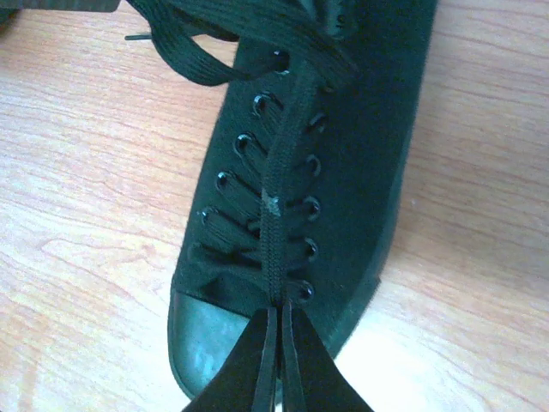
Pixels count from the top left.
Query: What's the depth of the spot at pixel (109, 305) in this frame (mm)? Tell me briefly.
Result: Somewhere near 207 mm.
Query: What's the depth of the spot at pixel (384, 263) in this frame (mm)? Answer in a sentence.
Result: I'd estimate 147 mm.
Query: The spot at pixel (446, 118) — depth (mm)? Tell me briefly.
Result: Looks like 150 mm.
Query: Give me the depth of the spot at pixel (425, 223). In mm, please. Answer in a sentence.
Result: Its depth is about 153 mm.
